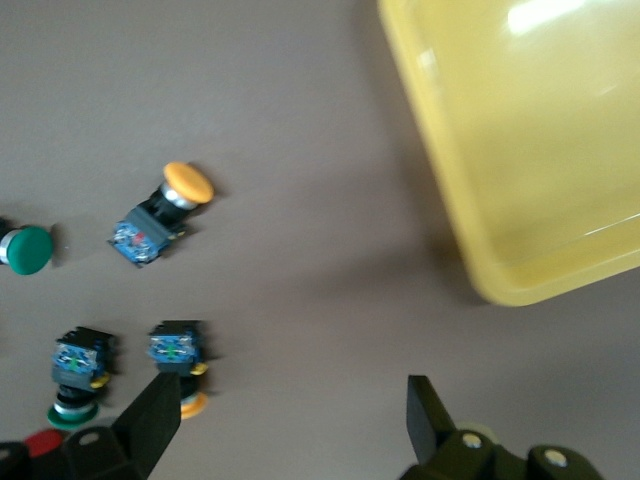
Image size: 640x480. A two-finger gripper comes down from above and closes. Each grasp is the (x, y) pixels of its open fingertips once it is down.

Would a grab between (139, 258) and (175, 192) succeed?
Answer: No

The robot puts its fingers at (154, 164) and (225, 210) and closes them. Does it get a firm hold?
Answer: Yes

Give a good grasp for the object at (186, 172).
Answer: [[139, 190], [195, 239]]

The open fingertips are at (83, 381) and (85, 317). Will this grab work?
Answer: Yes

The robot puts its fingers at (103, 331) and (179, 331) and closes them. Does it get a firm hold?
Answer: No

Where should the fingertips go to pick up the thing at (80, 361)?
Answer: [[59, 323], [122, 381]]

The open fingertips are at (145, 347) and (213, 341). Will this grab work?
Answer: Yes

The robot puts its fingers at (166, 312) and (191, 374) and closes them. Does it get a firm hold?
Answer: No

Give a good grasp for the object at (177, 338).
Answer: [[145, 319], [218, 368]]

